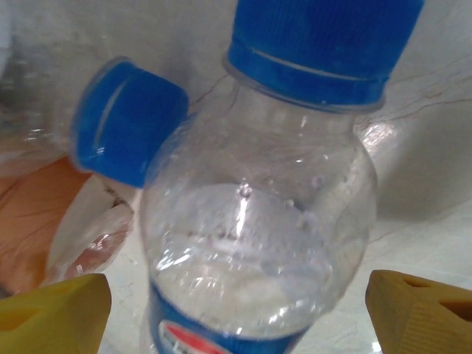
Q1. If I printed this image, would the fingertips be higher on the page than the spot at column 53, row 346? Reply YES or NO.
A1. YES

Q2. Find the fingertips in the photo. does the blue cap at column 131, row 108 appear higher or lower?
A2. higher

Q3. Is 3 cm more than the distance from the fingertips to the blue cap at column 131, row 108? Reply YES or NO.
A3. NO

